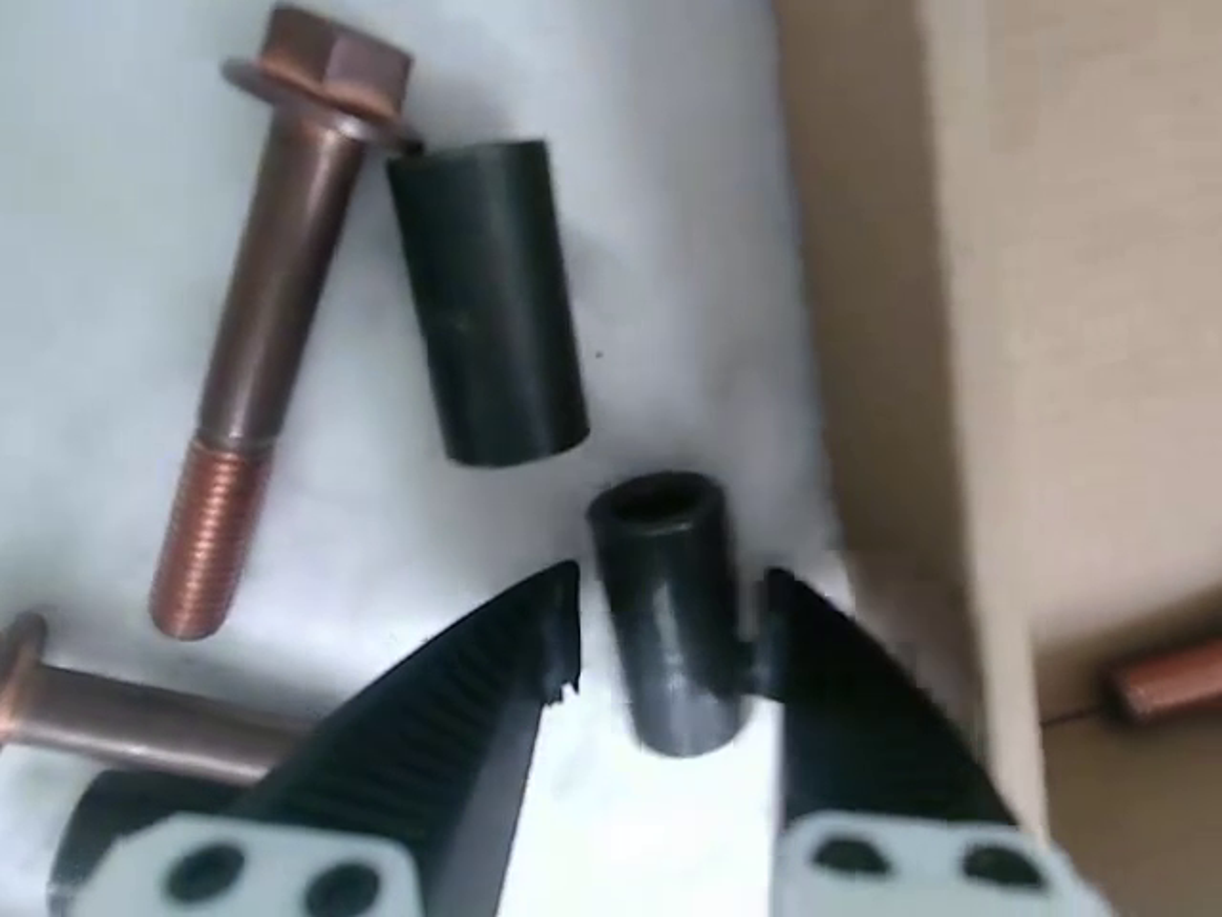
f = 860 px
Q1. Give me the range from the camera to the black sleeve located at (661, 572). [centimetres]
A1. 11.2

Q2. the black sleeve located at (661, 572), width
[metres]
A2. 0.017

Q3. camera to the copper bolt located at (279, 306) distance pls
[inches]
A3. 3.7

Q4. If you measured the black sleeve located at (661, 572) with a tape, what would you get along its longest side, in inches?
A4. 1.6

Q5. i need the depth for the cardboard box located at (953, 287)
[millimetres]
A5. 79

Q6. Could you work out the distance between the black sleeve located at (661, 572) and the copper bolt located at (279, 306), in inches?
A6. 2.2

